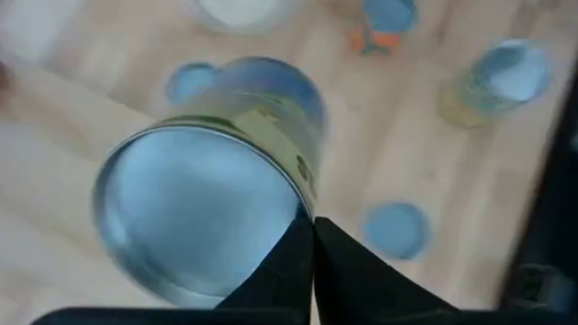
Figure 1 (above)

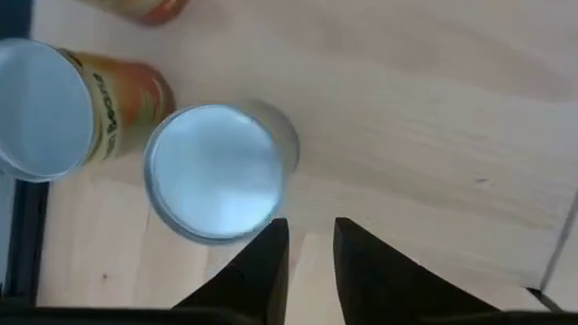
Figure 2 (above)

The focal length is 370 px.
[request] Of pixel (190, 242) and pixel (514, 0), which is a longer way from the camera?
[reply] pixel (190, 242)
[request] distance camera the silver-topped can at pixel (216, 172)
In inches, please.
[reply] 6.9 inches
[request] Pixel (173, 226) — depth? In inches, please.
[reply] 7.1 inches
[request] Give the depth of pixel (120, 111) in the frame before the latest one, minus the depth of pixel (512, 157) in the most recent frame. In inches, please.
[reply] 5.4 inches
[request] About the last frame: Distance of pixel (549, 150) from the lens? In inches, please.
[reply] 9.8 inches
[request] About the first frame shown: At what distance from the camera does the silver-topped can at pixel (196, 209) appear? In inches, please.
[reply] 4.7 inches
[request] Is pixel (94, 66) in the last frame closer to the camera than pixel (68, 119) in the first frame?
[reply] yes
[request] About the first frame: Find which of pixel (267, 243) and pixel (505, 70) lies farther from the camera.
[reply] pixel (505, 70)
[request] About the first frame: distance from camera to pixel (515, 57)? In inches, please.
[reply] 15.0 inches
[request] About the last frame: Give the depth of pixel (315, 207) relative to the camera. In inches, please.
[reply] 10.6 inches
